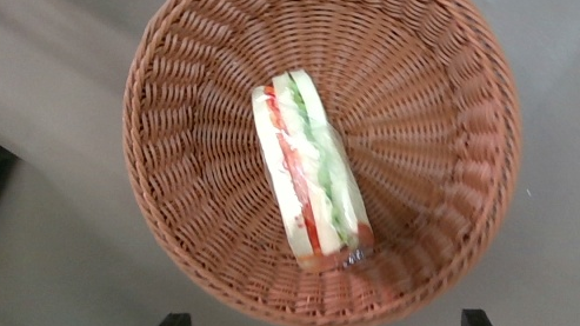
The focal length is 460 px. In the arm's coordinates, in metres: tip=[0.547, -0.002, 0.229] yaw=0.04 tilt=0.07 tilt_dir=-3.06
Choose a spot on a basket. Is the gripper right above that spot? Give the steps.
Basket: pixel (437, 85)
Where the gripper would land: (352, 197)
Error right in the image ≈ 0.062 m
Error up in the image ≈ 0.068 m
Image right, in the arm's axes = (cos(yaw), sin(yaw)) = (cos(0.04), sin(0.04)) = (0.999, 0.040)
Image up, in the arm's axes = (-sin(yaw), cos(yaw)) = (-0.040, 0.999)
Move = error right × image right + error up × image up = 0.062 × (0.999, 0.040) + 0.068 × (-0.040, 0.999) = (0.059, 0.070) m
Goal = tip + move = (0.547, -0.002) + (0.059, 0.070) = (0.606, 0.068) m
Length of the move = √(0.059² + 0.070²) = 0.092 m
Lined up (within 0.02 m)? 0.092 ≥ 0.02, so no
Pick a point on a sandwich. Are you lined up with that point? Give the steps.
Sandwich: pixel (312, 170)
Where the gripper would land: (352, 197)
Error right in the image ≈ -0.027 m
Error up in the image ≈ 0.015 m
Image right, in the arm's axes = (cos(yaw), sin(yaw)) = (cos(0.04), sin(0.04)) = (0.999, 0.040)
Image up, in the arm's axes = (-sin(yaw), cos(yaw)) = (-0.040, 0.999)
Move = error right × image right + error up × image up = -0.027 × (0.999, 0.040) + 0.015 × (-0.040, 0.999) = (-0.028, 0.014) m
Goal = tip + move = (0.547, -0.002) + (-0.028, 0.014) = (0.519, 0.012) m
Length of the move = √((-0.028)² + 0.014²) = 0.031 m
Lined up (within 0.02 m)? 0.031 ≥ 0.02, so no
